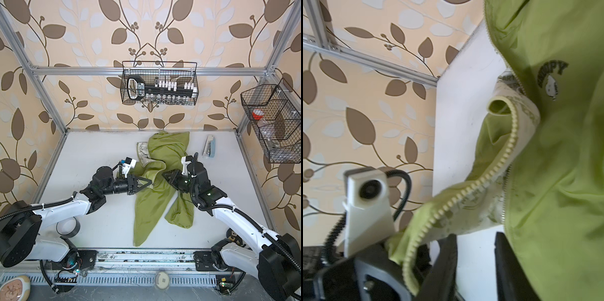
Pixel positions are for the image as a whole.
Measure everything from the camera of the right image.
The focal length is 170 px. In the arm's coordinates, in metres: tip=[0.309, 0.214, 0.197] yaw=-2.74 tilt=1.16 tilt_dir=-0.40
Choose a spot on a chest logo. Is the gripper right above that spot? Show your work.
Chest logo: at (552, 78)
Spot straight below the gripper: (602, 218)
Error right in the picture ≈ -0.005 m
Error up in the picture ≈ 0.144 m
Picture right, in the arm's axes = (cos(yaw), sin(yaw)) = (cos(-2.74), sin(-2.74)) = (-0.920, -0.391)
Picture up, in the arm's axes = (-sin(yaw), cos(yaw)) = (0.391, -0.920)
Move = error right × picture right + error up × picture up = -0.005 × (-0.920, -0.391) + 0.144 × (0.391, -0.920) = (0.061, -0.131) m
Goal = tip + move = (0.309, 0.214) + (0.061, -0.131) = (0.370, 0.083) m
Distance to move = √(0.061² + (-0.131)²) = 0.145 m
Lined up (within 0.02 m)? 0.145 ≥ 0.02, so no
